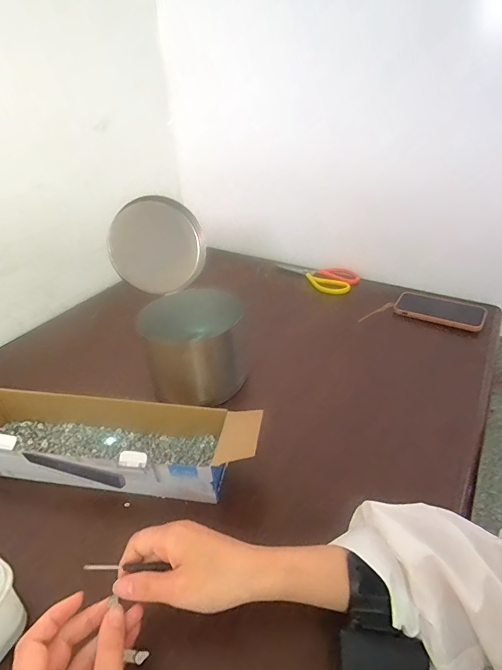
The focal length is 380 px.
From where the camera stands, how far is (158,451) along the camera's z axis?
495 mm

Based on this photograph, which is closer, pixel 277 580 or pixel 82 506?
pixel 277 580

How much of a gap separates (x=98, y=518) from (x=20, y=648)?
0.267 metres

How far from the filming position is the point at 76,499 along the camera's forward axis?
522mm

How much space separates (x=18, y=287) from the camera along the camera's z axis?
0.759 meters

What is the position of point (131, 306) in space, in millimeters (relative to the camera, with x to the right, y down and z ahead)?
(-239, -58, 757)

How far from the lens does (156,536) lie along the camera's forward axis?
32.5cm

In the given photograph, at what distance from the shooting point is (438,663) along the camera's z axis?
0.282 meters

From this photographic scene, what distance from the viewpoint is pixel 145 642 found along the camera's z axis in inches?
12.92

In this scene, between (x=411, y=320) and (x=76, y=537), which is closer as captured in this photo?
(x=76, y=537)

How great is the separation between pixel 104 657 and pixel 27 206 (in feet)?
2.509

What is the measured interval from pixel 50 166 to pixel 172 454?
64.2 centimetres

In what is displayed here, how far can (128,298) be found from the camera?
0.752 meters

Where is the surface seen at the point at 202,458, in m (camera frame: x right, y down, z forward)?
(-0.059, 0.150, 0.462)

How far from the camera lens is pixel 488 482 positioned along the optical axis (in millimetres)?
1328

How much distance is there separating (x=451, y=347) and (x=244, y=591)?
55.8 centimetres

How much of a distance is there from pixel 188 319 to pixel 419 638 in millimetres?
485

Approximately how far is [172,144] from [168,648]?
1.013 metres

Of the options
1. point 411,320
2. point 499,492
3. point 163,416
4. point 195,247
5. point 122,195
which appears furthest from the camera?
point 499,492

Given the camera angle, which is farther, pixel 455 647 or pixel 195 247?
pixel 195 247

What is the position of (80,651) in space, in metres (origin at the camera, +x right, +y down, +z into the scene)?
(-0.132, 0.244, 0.292)

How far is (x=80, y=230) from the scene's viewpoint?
84.0 cm

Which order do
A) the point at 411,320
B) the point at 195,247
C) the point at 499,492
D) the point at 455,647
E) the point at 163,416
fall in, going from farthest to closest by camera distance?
the point at 499,492 > the point at 411,320 > the point at 195,247 > the point at 163,416 > the point at 455,647
